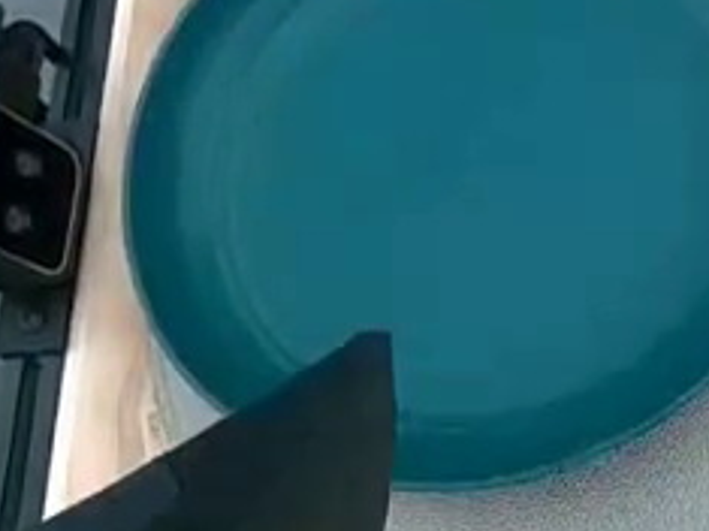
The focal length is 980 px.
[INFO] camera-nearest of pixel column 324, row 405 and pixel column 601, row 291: Pixel column 324, row 405
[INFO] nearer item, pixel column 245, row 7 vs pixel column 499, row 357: Pixel column 499, row 357
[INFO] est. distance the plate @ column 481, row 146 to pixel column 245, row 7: 8.9 cm
